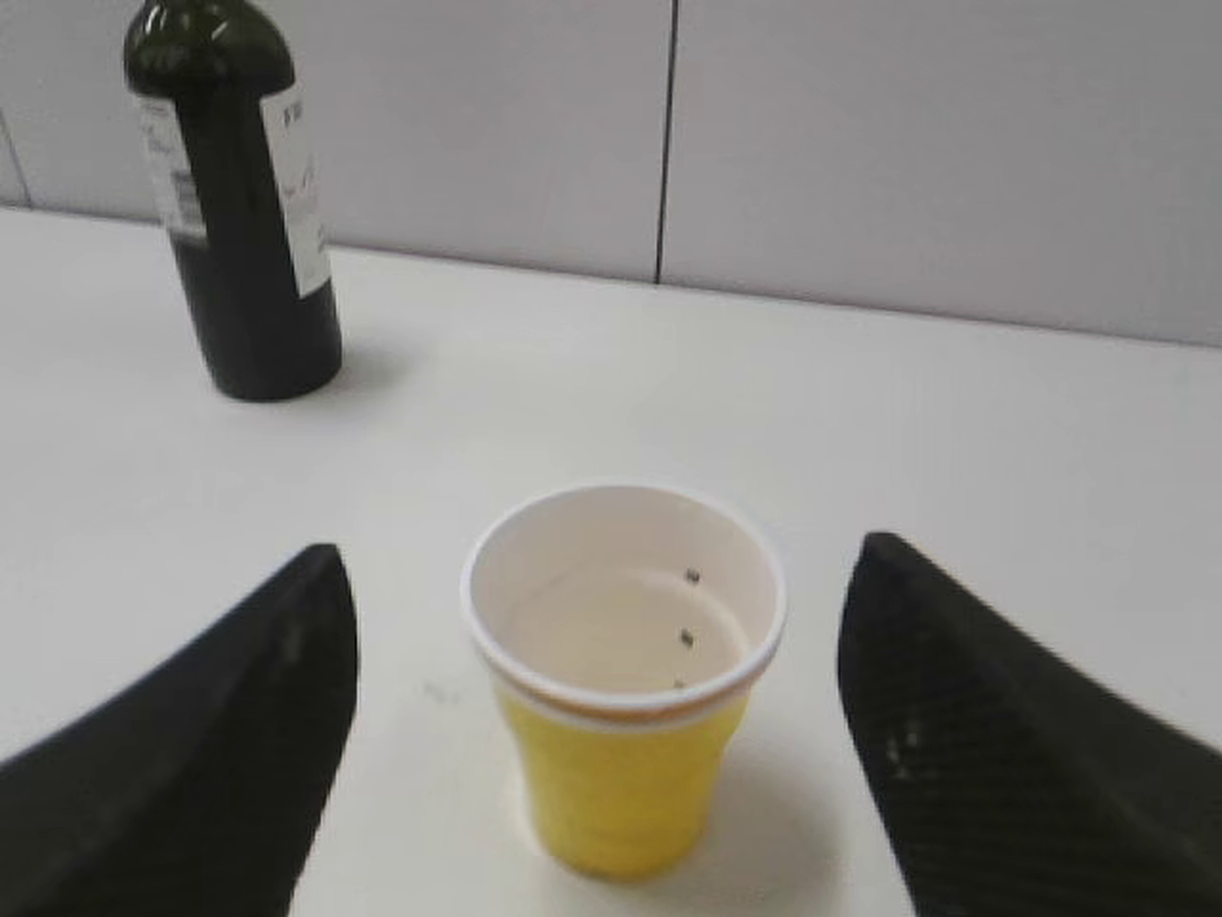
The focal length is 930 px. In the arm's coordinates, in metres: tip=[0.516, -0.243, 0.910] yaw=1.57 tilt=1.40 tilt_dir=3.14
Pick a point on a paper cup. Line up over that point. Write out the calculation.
Paper cup: pixel (625, 669)
Going straight down, the gripper lands: below the image
Error right in the image ≈ 0.005 m
Error up in the image ≈ 0.072 m
Image right, in the arm's axes = (cos(yaw), sin(yaw)) = (cos(1.57), sin(1.57)) = (0.001, 1.000)
Image up, in the arm's axes = (-sin(yaw), cos(yaw)) = (-1.000, 0.001)
Move = error right · image right + error up · image up = 0.005 · (0.001, 1.000) + 0.072 · (-1.000, 0.001) = (-0.072, 0.005) m
New position = tip + move = (0.516, -0.243) + (-0.072, 0.005) = (0.444, -0.238) m
Length of the move = √((-0.072)² + 0.005²) = 0.072 m
Already lined up (within 0.02 m)? 0.072 ≥ 0.02, so no
